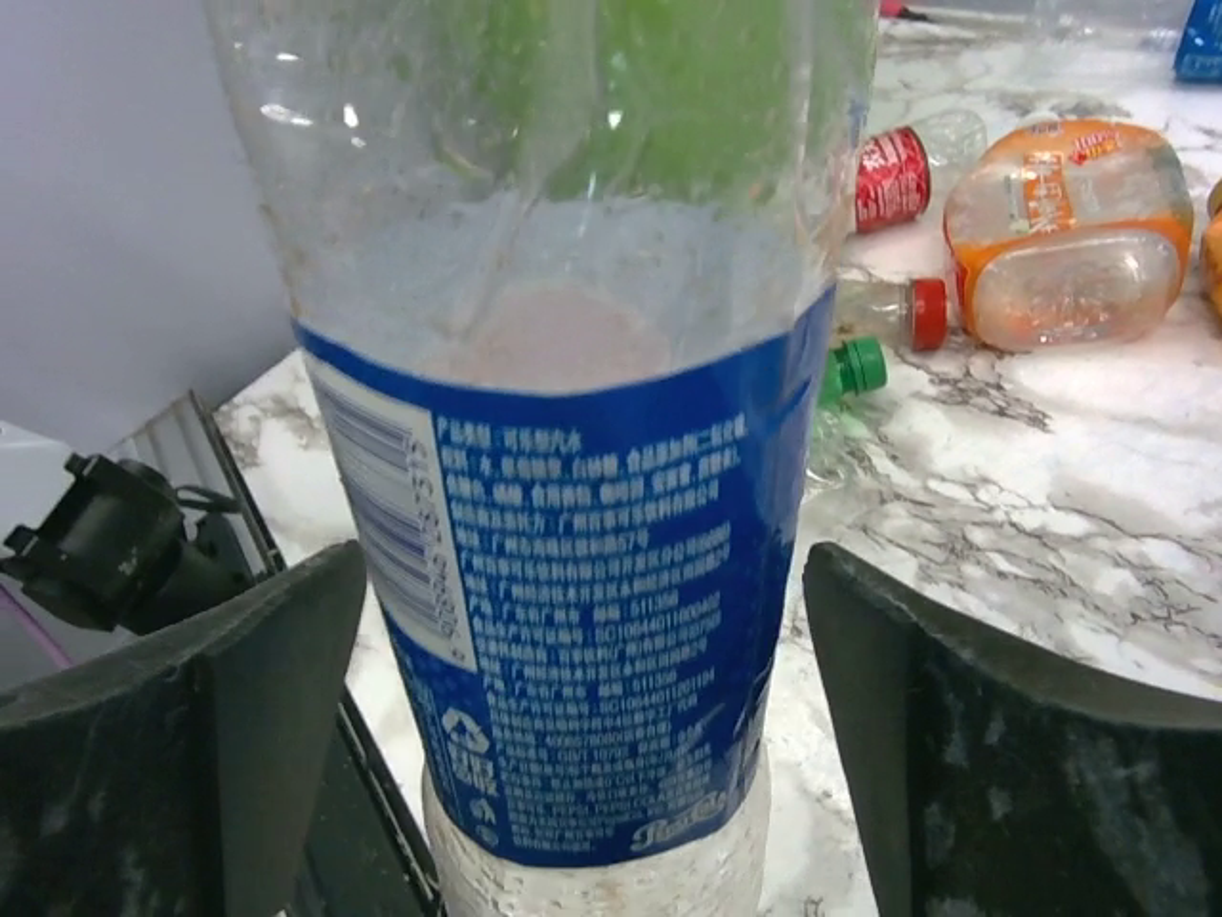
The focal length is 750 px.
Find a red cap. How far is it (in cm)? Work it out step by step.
Position in the image: (927, 314)
Opposite edges: (928, 279), (928, 350)
Size in pixels = 350 − 279 = 71 px
Real size ≈ 4.0 cm
Depth = focal length × real size / size in pixels = 750 × 4.0 / 71 = 42.3 cm
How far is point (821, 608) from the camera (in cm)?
13.9
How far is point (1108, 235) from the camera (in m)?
0.365
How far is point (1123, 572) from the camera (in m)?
0.334
